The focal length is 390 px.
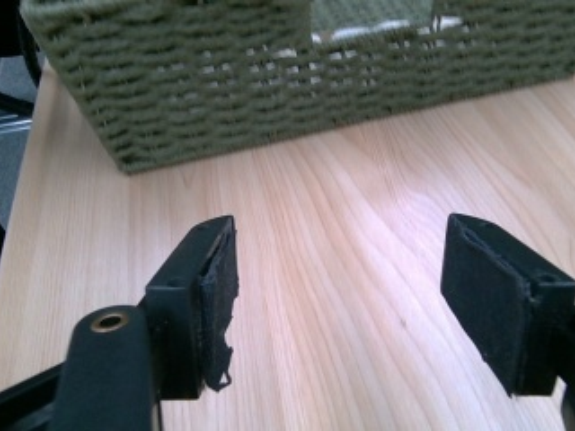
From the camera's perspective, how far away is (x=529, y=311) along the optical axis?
0.217 ft

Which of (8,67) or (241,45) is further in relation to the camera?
(8,67)

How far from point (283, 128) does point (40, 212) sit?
18.0 centimetres

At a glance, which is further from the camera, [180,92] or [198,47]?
[180,92]

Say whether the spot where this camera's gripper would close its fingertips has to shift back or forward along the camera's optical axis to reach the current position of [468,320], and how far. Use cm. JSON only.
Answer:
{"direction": "back", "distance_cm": 2.4}

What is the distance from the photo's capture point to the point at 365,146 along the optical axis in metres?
0.291

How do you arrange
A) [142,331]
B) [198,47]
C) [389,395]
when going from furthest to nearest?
[198,47] > [389,395] > [142,331]

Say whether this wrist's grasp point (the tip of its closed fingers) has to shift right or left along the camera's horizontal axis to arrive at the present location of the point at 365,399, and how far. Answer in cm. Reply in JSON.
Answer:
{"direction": "right", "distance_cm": 2.5}

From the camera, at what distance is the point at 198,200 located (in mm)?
273

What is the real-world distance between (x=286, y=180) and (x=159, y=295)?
0.698ft

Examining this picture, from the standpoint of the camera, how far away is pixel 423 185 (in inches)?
10.47

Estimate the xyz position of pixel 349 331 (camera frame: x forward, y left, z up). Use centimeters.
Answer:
(21.4, -3.4, -6.4)

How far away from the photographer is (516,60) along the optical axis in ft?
0.935

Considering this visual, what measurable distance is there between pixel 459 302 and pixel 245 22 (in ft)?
0.652

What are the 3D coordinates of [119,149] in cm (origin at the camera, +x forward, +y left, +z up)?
(27.4, 11.6, 4.5)

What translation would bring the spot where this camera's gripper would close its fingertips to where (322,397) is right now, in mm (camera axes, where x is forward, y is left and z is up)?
(84, -4, -84)

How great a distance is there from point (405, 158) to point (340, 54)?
8.6 centimetres

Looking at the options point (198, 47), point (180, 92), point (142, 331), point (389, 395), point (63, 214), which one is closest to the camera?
point (142, 331)

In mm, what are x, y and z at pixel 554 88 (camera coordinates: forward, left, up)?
(312, -222, 105)

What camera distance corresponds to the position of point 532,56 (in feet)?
0.937

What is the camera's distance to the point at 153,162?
0.287 meters

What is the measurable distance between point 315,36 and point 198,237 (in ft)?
0.642

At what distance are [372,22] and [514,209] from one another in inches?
9.11

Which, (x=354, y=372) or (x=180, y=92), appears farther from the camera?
(x=180, y=92)

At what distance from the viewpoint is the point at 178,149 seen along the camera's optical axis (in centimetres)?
28.5

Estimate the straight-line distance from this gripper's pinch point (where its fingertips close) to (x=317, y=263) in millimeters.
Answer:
129

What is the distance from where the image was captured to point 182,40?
22.4 cm
